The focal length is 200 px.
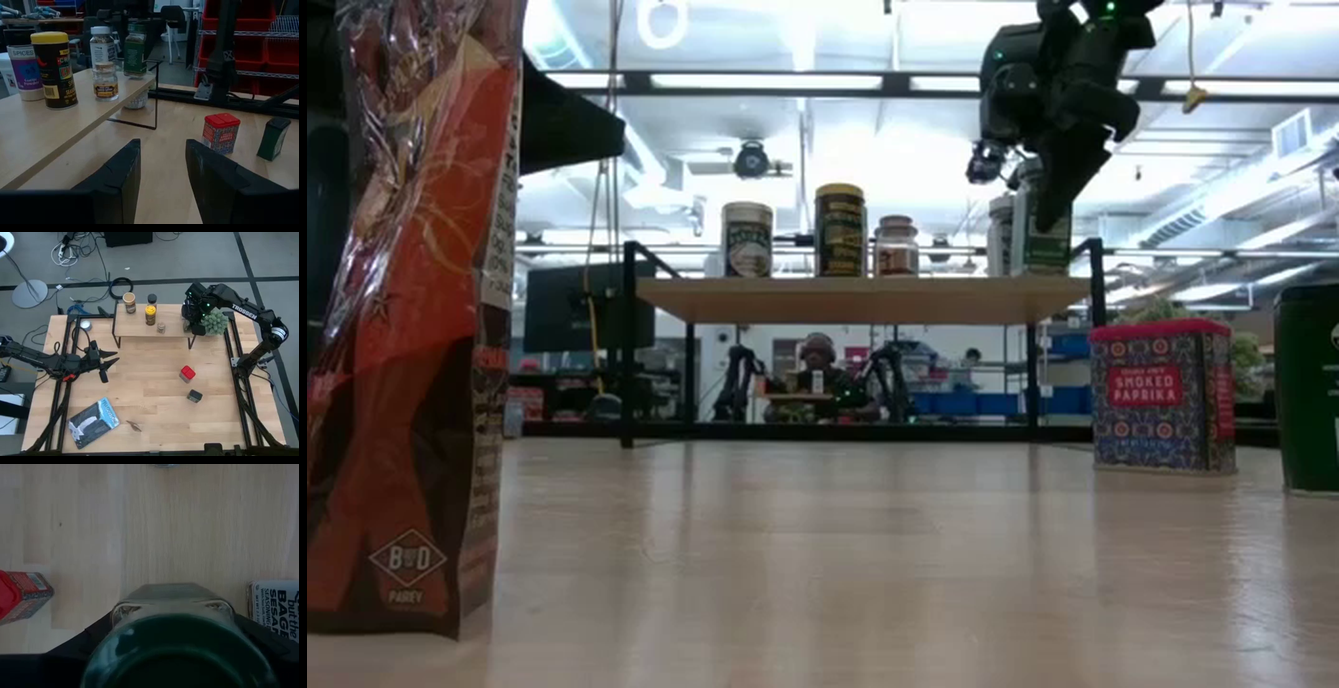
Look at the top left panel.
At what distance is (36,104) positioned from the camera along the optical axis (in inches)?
12.54

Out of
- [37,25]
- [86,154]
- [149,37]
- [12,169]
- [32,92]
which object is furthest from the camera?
[37,25]

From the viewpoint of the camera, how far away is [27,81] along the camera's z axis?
0.317m

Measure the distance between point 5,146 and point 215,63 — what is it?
572mm

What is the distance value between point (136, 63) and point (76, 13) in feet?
13.937

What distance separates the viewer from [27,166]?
189 mm

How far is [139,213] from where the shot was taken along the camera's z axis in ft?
1.019

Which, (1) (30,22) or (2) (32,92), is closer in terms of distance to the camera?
(2) (32,92)

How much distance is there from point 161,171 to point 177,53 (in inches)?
185.62

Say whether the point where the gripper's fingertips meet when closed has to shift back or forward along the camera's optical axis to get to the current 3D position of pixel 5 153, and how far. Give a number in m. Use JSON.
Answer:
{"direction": "forward", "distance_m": 0.095}

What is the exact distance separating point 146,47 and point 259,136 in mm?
362

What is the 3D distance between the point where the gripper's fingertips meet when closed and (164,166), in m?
0.317

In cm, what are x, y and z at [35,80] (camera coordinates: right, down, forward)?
(-18.5, -5.1, 32.1)

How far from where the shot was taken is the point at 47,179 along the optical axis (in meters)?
0.373

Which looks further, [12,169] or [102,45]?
[102,45]

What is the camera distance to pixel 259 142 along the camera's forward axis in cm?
49.5

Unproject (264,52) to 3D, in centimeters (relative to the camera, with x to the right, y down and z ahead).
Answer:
(102.0, -52.8, 179.7)

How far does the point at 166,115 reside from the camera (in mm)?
620

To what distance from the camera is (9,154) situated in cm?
20.4

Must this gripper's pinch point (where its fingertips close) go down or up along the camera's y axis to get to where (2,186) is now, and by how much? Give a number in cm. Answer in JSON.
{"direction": "down", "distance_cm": 4.3}

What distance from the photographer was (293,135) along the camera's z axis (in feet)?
1.709

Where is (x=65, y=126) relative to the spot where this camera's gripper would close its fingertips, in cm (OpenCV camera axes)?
(-11.7, -0.2, 14.9)

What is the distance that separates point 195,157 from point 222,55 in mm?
579

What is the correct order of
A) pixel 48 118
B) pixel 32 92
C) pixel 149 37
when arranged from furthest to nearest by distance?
pixel 149 37 > pixel 32 92 > pixel 48 118

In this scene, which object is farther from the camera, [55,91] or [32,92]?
[32,92]

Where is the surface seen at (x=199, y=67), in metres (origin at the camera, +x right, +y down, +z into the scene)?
(0.471, -0.419, 1.908)

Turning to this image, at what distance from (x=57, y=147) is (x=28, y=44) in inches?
7.20
